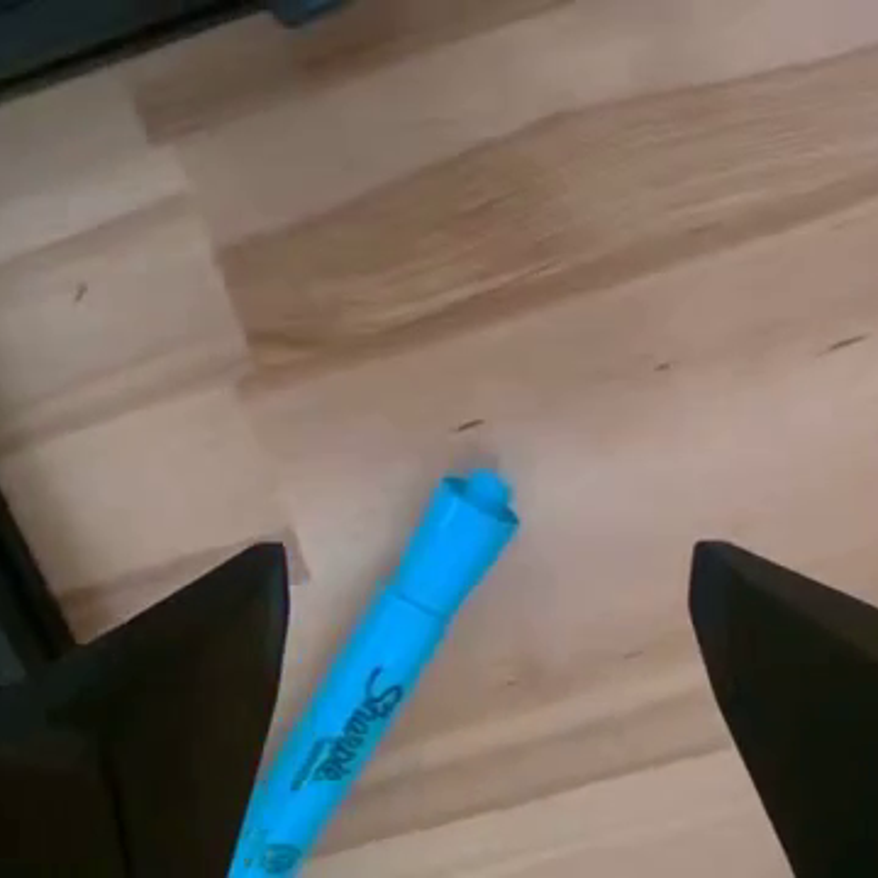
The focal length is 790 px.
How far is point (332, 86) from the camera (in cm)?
14.1
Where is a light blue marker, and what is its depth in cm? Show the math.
Pixel: (371, 696)
Edges: (336, 658), (406, 701)
Size in pixels = √((406 − 336)² + (701 − 658)²) = 82 px
True size ≈ 1.7 cm
Depth = focal length × true size / size in pixels = 790 × 1.7 / 82 = 16.4 cm
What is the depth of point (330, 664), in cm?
17.1
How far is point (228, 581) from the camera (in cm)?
9.1
